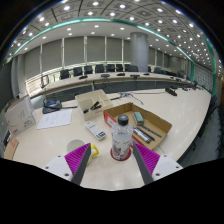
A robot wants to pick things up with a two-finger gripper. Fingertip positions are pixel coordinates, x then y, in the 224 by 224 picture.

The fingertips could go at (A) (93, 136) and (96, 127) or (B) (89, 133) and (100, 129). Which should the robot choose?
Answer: B

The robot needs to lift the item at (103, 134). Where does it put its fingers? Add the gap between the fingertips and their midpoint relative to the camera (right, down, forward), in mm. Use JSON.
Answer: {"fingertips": [[87, 134], [101, 128]], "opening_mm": 87, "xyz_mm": [-93, 106, 449]}

